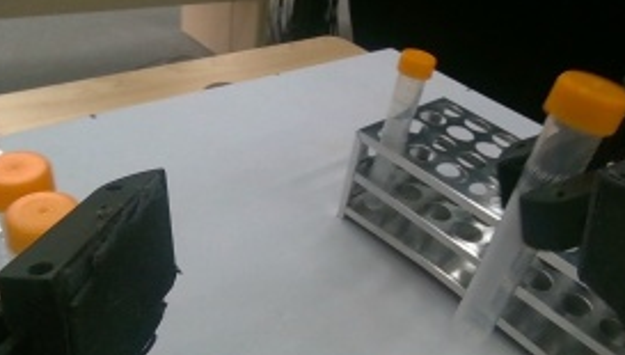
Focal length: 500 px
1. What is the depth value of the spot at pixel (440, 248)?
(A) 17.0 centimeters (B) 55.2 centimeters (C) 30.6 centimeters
(C) 30.6 centimeters
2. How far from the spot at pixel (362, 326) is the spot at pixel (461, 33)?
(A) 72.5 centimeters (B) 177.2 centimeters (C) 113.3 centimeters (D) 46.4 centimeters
(C) 113.3 centimeters
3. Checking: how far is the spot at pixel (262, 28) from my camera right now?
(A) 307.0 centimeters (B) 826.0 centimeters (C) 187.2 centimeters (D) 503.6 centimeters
(C) 187.2 centimeters
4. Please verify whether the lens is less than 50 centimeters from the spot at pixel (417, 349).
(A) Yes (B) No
(A) Yes
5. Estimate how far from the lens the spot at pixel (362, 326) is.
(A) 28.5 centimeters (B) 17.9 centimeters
(A) 28.5 centimeters
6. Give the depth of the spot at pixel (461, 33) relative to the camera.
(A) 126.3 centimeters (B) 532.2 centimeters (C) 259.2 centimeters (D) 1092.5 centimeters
(A) 126.3 centimeters
